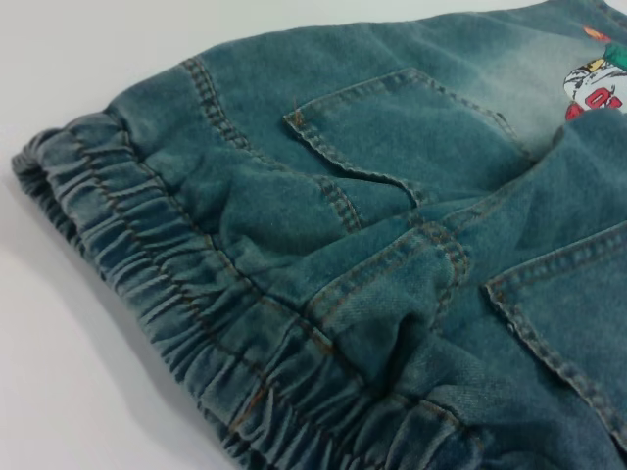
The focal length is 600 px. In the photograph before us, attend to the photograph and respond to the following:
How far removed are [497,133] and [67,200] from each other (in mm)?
245

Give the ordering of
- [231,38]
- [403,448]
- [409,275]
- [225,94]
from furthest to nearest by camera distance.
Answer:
[231,38] → [225,94] → [409,275] → [403,448]

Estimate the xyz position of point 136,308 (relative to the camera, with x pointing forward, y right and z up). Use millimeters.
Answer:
(213, -60, -25)

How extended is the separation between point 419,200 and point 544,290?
69 millimetres

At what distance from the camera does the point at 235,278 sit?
0.225 metres

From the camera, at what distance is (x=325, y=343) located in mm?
208

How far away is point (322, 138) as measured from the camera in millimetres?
308

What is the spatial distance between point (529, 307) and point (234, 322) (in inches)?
5.29

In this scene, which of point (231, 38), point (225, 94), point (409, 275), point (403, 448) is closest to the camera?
point (403, 448)

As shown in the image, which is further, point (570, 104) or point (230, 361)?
point (570, 104)

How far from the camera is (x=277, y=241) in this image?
240 mm

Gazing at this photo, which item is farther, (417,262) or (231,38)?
(231,38)

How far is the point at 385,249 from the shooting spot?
0.245m

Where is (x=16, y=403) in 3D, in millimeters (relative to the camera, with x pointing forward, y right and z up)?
(191, -92, -53)

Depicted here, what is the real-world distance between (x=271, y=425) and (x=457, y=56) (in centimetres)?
29.7

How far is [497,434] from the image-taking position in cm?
21.1

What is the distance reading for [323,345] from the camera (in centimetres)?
20.8

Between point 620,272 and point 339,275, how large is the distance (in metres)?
0.154

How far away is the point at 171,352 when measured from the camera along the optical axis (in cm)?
20.4

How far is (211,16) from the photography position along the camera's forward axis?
36.7 cm

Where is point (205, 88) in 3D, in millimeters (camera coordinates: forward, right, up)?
(283, -48, 71)

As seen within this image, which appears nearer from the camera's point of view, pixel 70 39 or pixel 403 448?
pixel 403 448

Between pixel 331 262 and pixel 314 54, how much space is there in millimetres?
155
